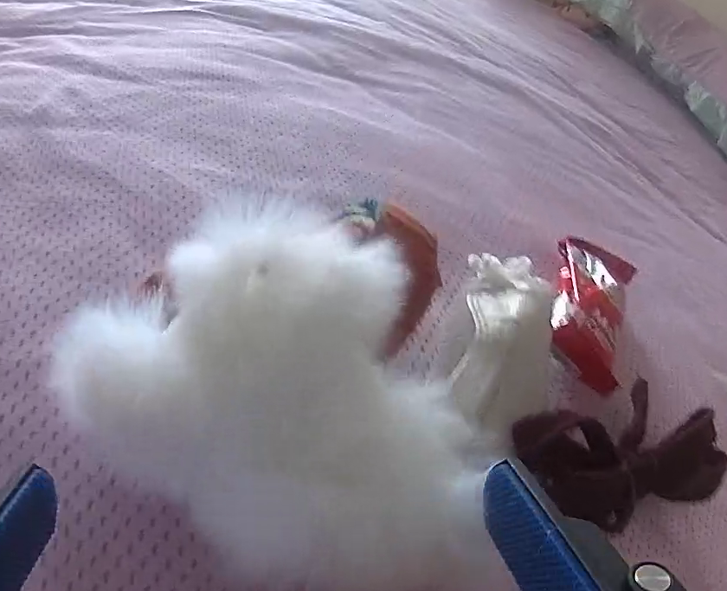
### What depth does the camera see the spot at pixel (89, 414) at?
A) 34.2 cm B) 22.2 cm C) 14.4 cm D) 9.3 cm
D) 9.3 cm

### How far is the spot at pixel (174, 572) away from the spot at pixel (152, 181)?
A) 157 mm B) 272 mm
A) 157 mm

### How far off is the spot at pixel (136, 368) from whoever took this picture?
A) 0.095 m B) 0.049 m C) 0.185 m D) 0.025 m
A) 0.095 m

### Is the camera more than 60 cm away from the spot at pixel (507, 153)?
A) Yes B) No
B) No

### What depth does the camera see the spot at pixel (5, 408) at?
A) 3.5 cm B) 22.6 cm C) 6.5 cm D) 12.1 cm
D) 12.1 cm

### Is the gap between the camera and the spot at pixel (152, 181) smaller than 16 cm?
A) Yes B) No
B) No

